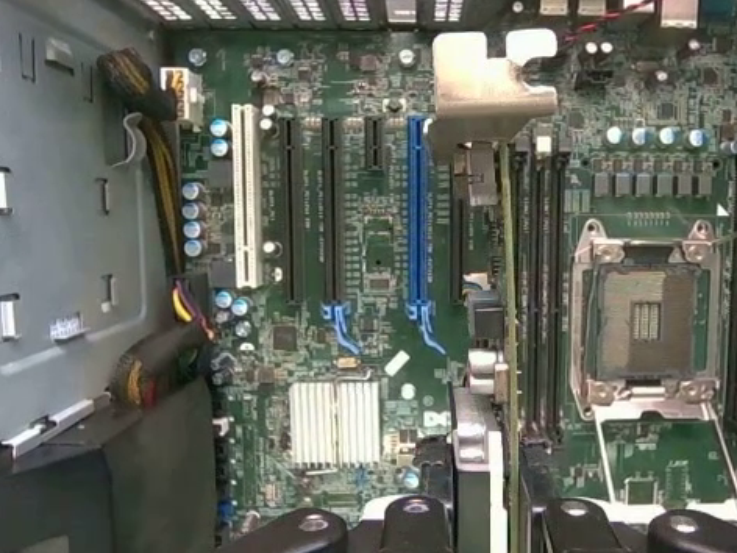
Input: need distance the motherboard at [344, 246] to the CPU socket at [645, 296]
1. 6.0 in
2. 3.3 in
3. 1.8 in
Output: 1.
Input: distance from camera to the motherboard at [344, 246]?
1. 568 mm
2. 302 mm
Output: 2.
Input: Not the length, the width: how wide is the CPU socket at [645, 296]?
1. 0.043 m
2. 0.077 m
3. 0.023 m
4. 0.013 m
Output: 2.
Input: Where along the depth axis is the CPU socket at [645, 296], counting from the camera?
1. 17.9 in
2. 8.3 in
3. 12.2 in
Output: 3.
